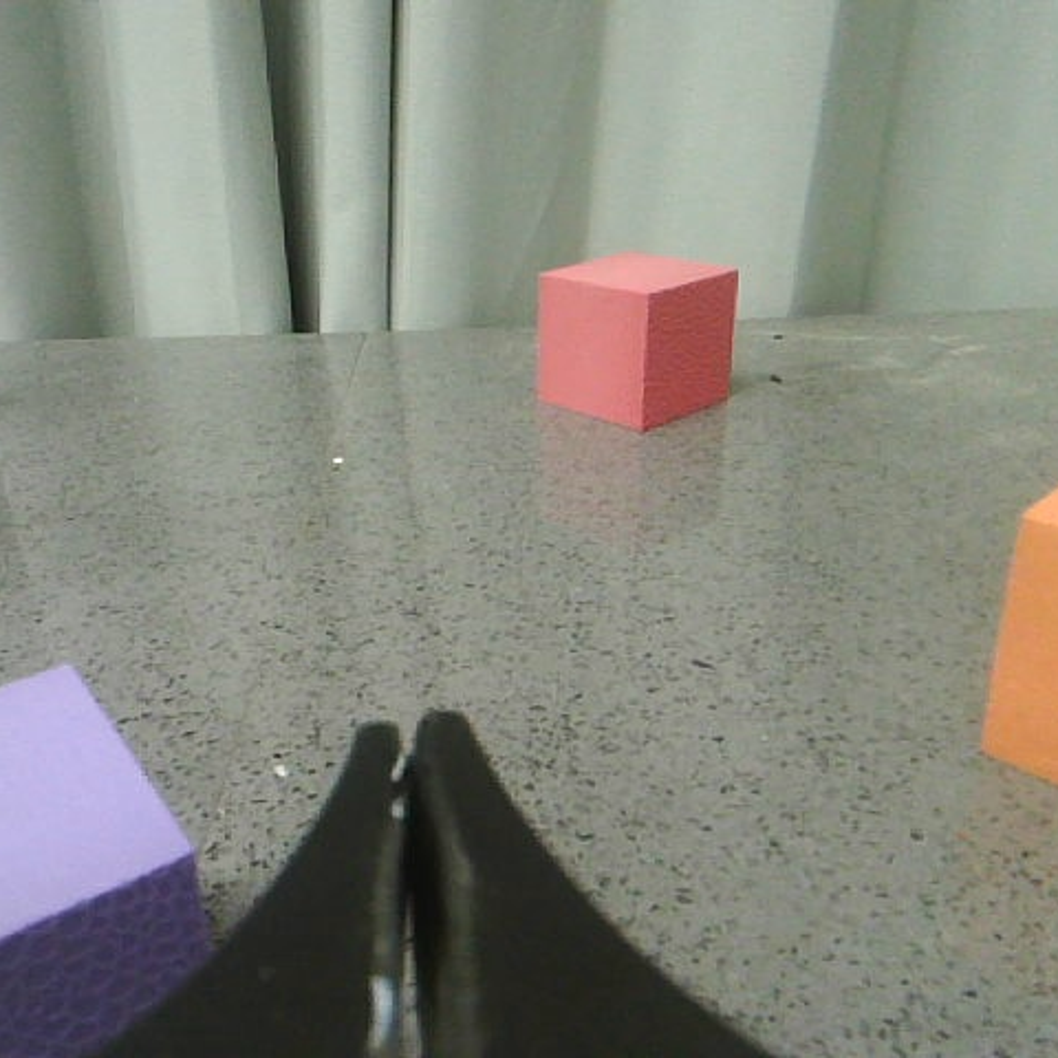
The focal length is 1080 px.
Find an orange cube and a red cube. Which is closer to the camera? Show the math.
Orange cube: pixel (1056, 688), depth ≈ 24.0 cm
Red cube: pixel (633, 325), depth ≈ 44.9 cm
Comparison: 24.0 < 44.9
Answer: orange cube
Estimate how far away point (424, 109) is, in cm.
58.9
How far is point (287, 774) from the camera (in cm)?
26.2
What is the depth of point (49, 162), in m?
0.629
